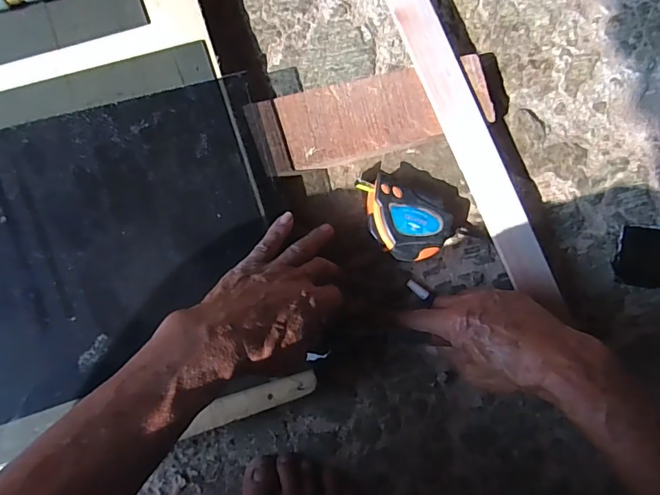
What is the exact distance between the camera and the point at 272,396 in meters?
0.418

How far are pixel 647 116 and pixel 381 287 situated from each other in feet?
1.202

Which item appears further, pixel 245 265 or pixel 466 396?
pixel 466 396

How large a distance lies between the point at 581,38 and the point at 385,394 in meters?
0.454

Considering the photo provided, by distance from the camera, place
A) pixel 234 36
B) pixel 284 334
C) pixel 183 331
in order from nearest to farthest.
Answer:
pixel 183 331 < pixel 284 334 < pixel 234 36

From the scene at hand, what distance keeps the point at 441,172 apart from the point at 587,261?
7.34 inches

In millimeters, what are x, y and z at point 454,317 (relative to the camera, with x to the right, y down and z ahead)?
(103, 58, 382)

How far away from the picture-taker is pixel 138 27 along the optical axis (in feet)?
1.404

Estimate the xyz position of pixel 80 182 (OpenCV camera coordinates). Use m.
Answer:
(-0.220, -0.058, 0.406)

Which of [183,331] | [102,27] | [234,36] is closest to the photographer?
[183,331]

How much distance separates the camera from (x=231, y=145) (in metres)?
0.423

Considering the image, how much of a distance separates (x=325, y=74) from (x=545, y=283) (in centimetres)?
30.9

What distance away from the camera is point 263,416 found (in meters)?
0.461

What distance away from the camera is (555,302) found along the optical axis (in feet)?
1.487

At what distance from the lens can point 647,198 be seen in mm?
509

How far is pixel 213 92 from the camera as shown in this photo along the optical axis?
0.425 meters

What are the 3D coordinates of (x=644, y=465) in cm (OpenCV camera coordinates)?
(21.0, 14.5, 30.6)

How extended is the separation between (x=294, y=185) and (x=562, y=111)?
31.6 centimetres

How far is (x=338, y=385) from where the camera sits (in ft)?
1.534

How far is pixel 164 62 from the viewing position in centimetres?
42.7

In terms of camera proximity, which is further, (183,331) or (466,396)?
(466,396)

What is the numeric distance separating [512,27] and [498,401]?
0.414 m

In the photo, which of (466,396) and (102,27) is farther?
(466,396)
